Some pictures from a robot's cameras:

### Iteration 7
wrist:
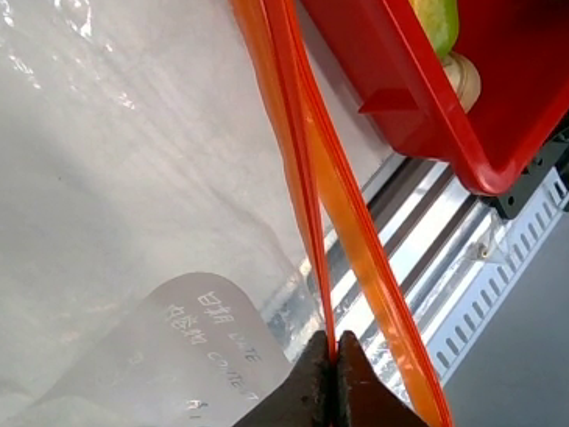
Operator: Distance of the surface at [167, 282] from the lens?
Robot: ~30.0 cm
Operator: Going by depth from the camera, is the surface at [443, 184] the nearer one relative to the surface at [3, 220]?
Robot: No

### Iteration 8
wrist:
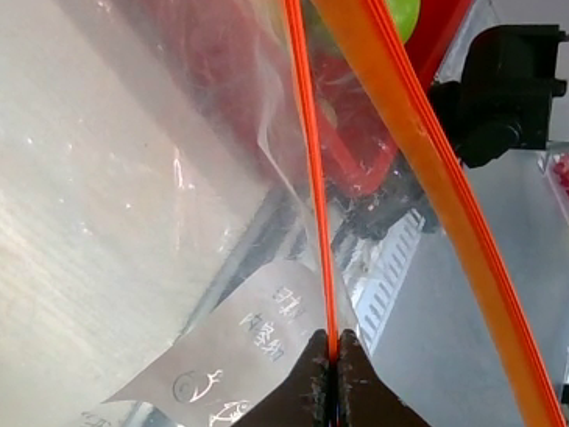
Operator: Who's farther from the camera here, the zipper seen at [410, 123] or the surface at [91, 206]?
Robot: The surface at [91, 206]
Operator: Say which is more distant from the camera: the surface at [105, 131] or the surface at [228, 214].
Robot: The surface at [228, 214]
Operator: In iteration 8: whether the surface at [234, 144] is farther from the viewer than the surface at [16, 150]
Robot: Yes
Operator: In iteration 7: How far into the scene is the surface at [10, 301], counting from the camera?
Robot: ~26.2 cm
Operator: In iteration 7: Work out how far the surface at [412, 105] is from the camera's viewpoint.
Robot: ~29.5 cm
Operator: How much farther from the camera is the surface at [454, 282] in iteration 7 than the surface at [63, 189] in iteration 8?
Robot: 8.9 cm
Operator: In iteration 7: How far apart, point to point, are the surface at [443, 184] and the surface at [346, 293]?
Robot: ~10.0 cm
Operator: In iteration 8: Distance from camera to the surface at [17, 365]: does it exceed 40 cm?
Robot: No
